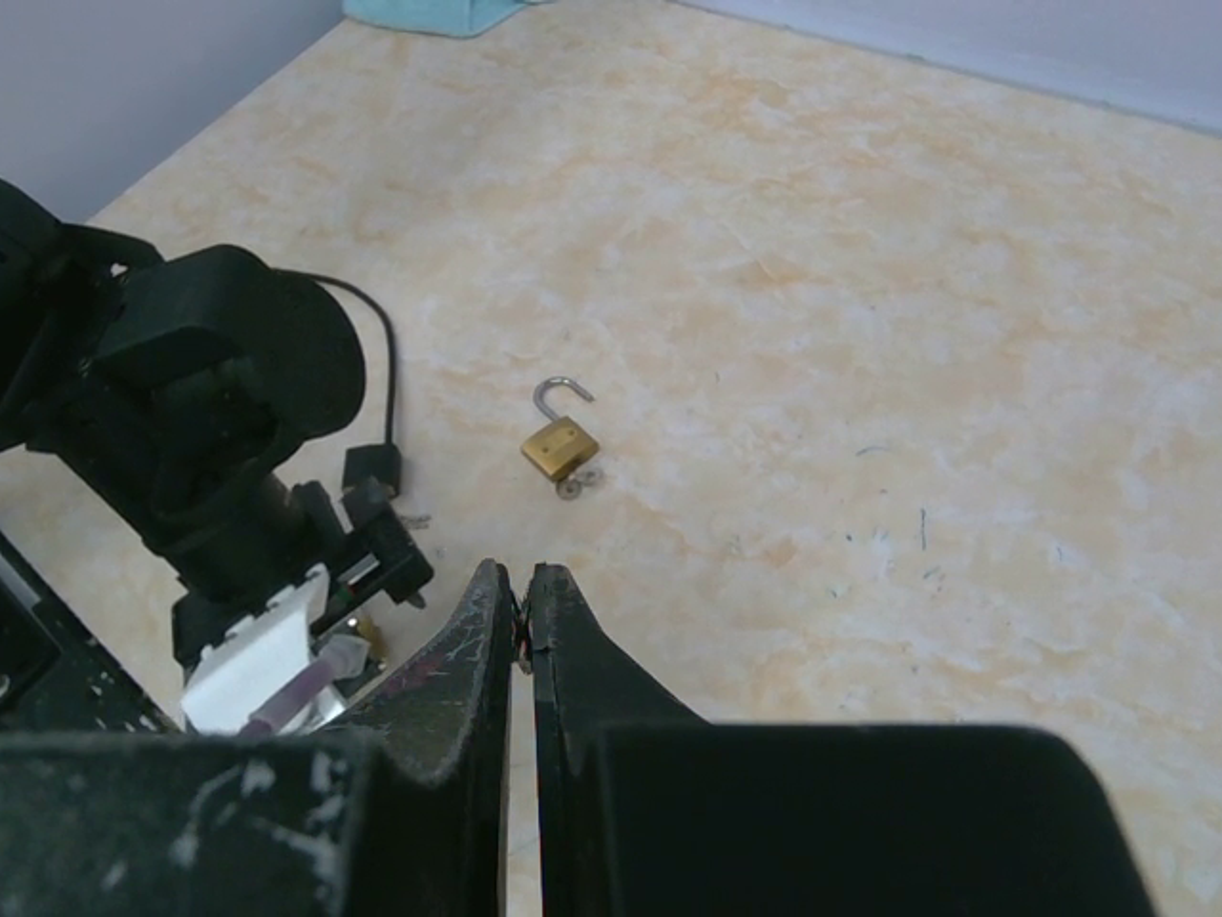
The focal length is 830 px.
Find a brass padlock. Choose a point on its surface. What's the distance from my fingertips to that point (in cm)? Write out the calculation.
Where the fingertips would meet: at (531, 578), depth ≈ 14.9 cm
Brass padlock: at (562, 447), depth ≈ 49.8 cm
Forward = object depth - fingertip depth = 49.8 - 14.9 = 34.9 cm
Right of the fingertips ≈ 0.9 cm
Down from the fingertips ≈ -3.0 cm
Total distance = sqrt(forward^2 + right^2 + down^2) = sqrt(34.9^2 + 0.9^2 + (-3.0)^2) = 35.0 cm
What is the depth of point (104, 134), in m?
0.765
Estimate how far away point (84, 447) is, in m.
0.287
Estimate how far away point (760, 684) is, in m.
0.416
